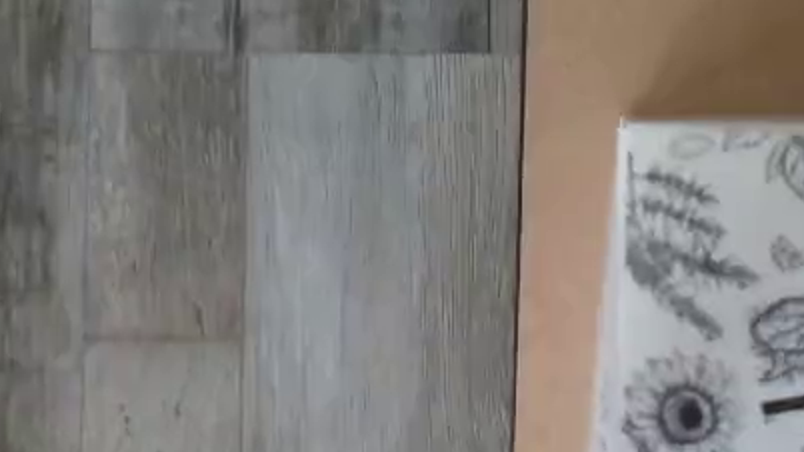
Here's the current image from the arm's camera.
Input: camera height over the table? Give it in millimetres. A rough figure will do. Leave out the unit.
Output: 331
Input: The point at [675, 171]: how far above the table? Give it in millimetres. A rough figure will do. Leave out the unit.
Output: 182
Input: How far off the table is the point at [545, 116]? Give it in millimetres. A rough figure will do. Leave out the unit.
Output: 0
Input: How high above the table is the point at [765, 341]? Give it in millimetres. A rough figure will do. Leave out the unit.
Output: 184
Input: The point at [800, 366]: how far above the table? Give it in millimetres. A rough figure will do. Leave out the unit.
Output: 185
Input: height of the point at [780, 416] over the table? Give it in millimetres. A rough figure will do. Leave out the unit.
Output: 185
